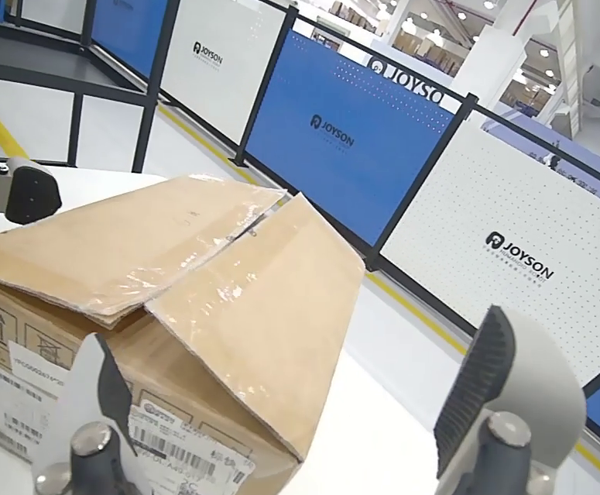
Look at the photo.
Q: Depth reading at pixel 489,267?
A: 225cm
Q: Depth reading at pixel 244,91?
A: 311cm
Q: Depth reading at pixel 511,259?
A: 217cm
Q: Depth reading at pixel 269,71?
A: 299cm
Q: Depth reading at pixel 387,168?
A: 257cm
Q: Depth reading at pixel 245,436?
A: 20cm
